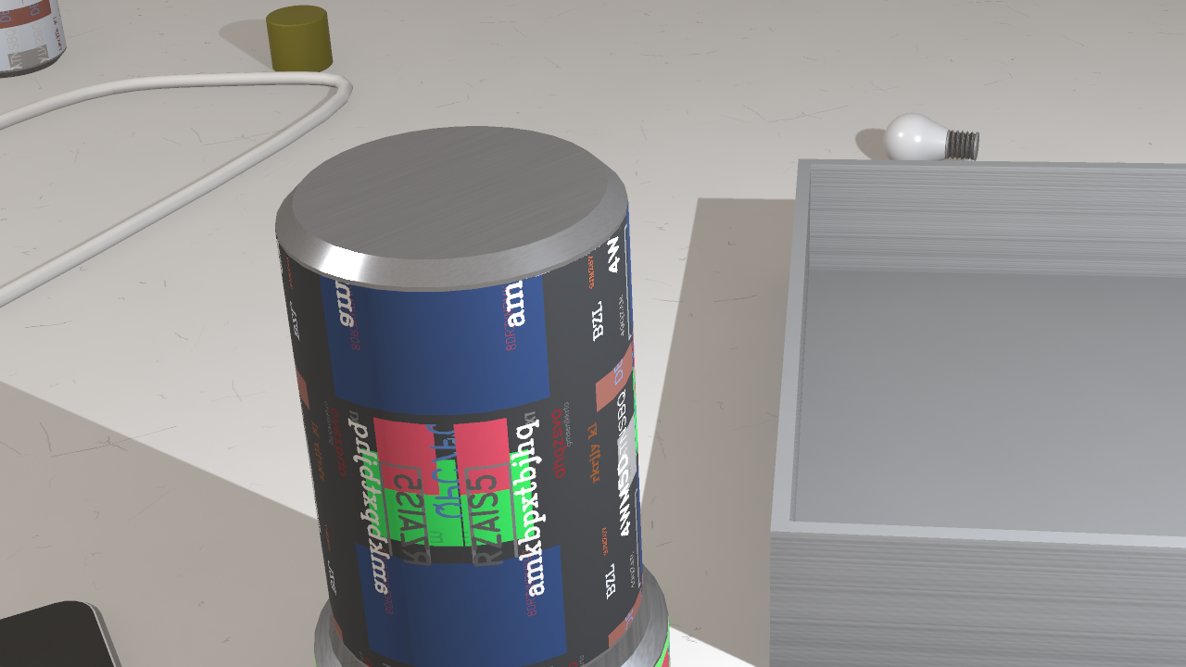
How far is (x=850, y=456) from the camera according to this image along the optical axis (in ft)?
1.75

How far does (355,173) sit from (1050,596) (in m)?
0.20

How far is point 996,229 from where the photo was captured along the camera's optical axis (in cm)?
62.1

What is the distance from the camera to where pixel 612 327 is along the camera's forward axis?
369 mm

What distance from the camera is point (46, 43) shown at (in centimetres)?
85.5

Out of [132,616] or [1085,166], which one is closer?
[132,616]

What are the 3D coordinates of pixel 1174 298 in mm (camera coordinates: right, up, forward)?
(199, 12, 608)

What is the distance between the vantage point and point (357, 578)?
38.8 centimetres

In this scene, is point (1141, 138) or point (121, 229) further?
point (1141, 138)

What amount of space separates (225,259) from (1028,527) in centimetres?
32.5

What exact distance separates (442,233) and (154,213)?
377 mm

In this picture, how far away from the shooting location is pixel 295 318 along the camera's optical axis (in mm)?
367

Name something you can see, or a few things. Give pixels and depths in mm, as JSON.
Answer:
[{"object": "bulb", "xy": [927, 140], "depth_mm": 702}]

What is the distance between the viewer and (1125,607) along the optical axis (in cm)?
42.9

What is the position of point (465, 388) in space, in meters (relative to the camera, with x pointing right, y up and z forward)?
(-0.025, -0.011, 0.353)

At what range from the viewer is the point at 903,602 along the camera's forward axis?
1.433 ft

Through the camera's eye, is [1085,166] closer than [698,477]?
No

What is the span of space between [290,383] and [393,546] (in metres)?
0.22
